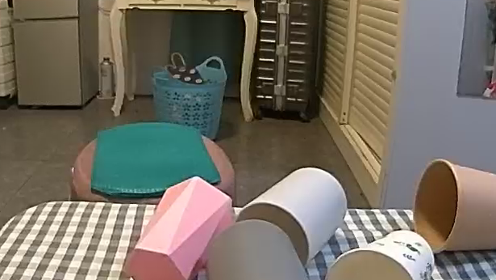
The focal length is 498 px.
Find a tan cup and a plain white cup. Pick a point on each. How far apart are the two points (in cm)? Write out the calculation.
Tan cup: pixel (471, 207), depth ≈ 38.5 cm
Plain white cup: pixel (302, 211), depth ≈ 38.5 cm
Gap across the image ≈ 15.5 cm
Depth gap = 38.5 − 38.5 = 0.0 cm
Straight-line distance = √(gap across the image² + depth gap²) = √(15.5² + 0.0²) = 15.5 cm
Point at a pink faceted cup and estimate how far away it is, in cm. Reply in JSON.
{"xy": [180, 248], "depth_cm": 36.7}
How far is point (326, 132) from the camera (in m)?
2.426
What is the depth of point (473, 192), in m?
0.389
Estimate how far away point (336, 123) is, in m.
2.256
